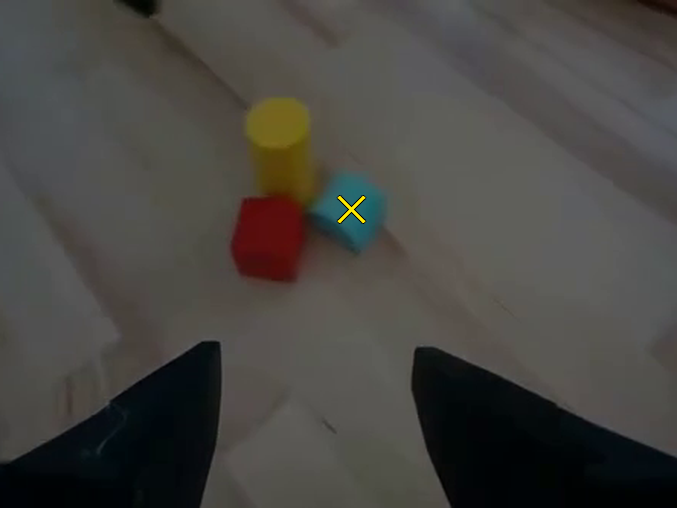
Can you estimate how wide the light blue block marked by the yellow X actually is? 36 mm
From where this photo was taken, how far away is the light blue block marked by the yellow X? 250 mm
